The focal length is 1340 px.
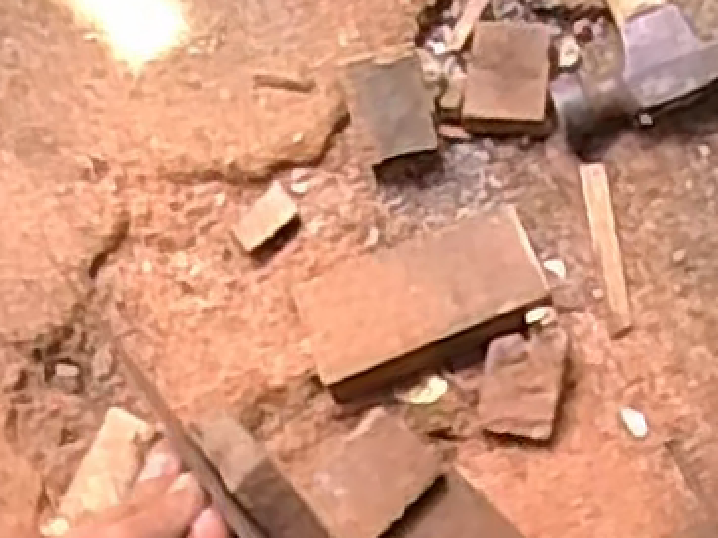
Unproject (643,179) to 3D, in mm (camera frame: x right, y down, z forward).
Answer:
(146, -46, 683)

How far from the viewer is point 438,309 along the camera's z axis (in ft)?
2.145

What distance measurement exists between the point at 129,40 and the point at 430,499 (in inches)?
11.54

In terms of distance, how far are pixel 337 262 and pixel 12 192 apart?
0.544ft

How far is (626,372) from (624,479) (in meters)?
0.053

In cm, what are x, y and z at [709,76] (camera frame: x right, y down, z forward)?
(17.2, -9.5, 65.7)

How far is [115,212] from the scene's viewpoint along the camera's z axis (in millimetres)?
687

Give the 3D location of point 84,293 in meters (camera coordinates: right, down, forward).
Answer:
(-0.137, 0.013, 0.680)

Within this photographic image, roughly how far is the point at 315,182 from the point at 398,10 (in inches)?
3.92

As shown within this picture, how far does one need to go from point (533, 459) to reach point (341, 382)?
0.102m

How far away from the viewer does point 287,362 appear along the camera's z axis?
67.5 centimetres

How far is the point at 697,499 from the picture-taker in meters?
0.646

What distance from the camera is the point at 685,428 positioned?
65.4 cm

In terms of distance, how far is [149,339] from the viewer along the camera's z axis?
68.5cm

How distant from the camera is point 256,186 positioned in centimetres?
69.0

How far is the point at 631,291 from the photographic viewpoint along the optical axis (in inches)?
26.54

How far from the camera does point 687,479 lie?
64.8cm

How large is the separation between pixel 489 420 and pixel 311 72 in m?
0.198
